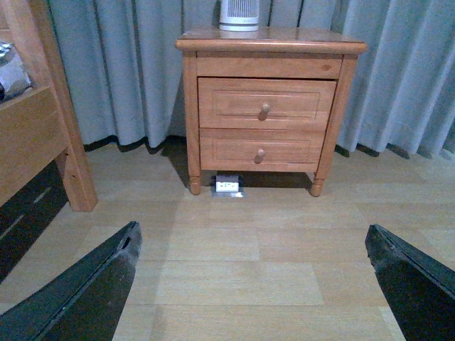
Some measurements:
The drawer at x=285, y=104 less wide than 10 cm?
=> no
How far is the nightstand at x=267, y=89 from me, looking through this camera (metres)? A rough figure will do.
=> ~0.77 m
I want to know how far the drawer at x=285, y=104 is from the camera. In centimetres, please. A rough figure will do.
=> ~79 cm
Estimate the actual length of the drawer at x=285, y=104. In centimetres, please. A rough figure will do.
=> ~37 cm
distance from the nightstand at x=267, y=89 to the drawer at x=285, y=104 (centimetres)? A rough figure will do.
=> ~7 cm
